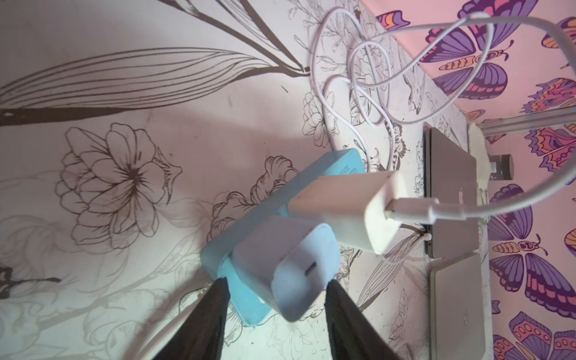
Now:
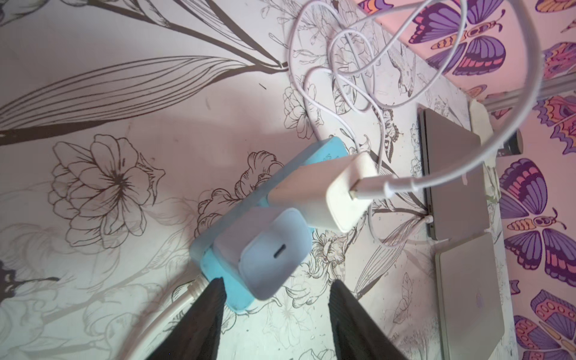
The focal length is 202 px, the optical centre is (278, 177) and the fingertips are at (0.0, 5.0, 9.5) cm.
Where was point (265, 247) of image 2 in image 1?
[297, 263]
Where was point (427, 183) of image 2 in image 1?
[475, 213]
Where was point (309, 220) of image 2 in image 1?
[339, 237]
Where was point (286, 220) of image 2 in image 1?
[319, 237]
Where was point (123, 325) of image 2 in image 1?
[126, 334]
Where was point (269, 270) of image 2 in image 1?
[300, 289]
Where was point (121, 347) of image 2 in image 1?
[123, 358]
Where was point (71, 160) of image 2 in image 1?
[84, 149]
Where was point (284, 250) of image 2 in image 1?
[314, 268]
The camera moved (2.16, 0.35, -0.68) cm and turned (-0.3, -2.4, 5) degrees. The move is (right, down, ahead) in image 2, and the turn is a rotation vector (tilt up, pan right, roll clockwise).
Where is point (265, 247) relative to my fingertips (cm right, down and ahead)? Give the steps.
Same point in image 1: (297, 263)
Lens distortion: small
Without the rotation = (297, 263) rotated by (0.3, 2.4, -5) degrees = (313, 260)
Parallax in x = 313 − 265 = 48 px
Pixels from centre = 313 − 278 = 35 px
Depth = (focal length × move right − pixels from centre × move ahead) / parallax = (202 × 2.16 − 35 × (-0.68)) / 48 = (436.32 − (-23.8)) / 48 = 460.12 / 48 = 9.6 cm
Right of the camera ≈ -0.6 cm
Down from the camera ≈ 3.1 cm
Offset = (right, down, depth) − fingertips = (-0.6, 3.1, 9.6) − (0.0, 5.0, 9.5) = (-0.6, -1.9, 0.1) cm
Between the fingers? maybe
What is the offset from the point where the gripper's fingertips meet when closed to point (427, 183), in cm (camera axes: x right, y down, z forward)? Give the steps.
Same point in image 1: (475, 213)
Lens distortion: small
Without the rotation = (475, 213) rotated by (0.3, 2.4, -5) degrees = (495, 195)
Parallax in x = 495 − 427 = 68 px
Pixels from centre = 495 − 278 = 217 px
Depth = (focal length × move right − pixels from centre × move ahead) / parallax = (202 × 2.16 − 217 × (-0.68)) / 68 = (436.32 − (-147.56)) / 68 = 583.88 / 68 = 8.6 cm
Right of the camera = (x − centre x) × depth / focal length = (427 − 278) × 8.6 / 202 = 6.3 cm
Down from the camera = (y − centre y) × depth / focal length = (183 − 177) × 8.6 / 202 = 0.3 cm
Offset = (right, down, depth) − fingertips = (6.3, 0.3, 8.6) − (0.0, 5.0, 9.5) = (6.3, -4.7, -0.9) cm
Between the fingers? no
